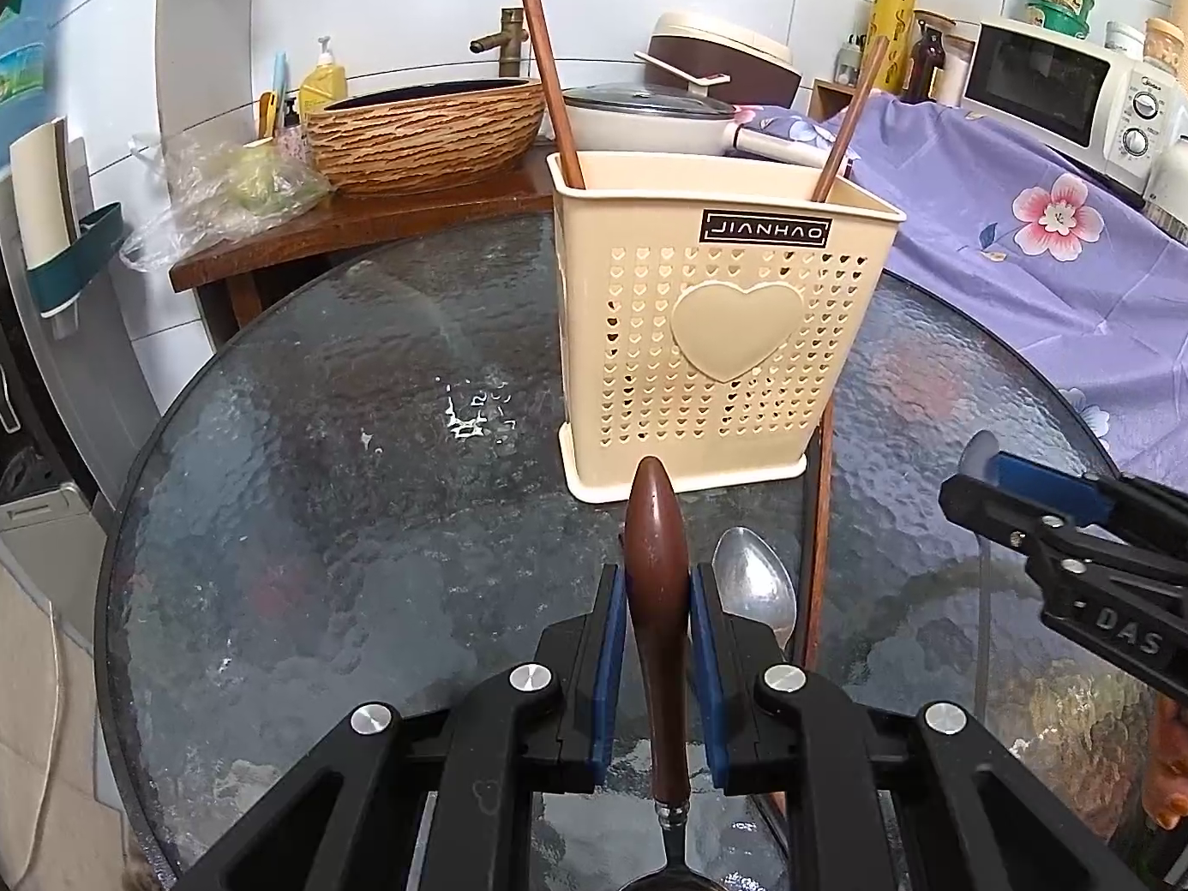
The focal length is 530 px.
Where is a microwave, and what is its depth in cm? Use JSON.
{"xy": [1035, 92], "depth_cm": 62.4}
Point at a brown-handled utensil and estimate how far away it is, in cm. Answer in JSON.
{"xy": [544, 53], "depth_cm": 17.2}
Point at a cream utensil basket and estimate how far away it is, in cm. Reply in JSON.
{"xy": [711, 293], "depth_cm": 19.4}
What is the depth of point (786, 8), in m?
0.90
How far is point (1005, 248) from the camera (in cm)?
67.0
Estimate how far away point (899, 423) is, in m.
0.34
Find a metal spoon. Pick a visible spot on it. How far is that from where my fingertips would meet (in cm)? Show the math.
Where the fingertips would meet: at (659, 579), depth ≈ 13.1 cm
Metal spoon: at (749, 571), depth ≈ 21.8 cm
Forward = object depth - fingertip depth = 21.8 - 13.1 = 8.7 cm
Right of the fingertips ≈ 3.8 cm
Down from the fingertips ≈ 2.0 cm
Total distance = √(forward² + right² + down²) = √(8.7² + 3.8² + 2.0²) = 9.7 cm
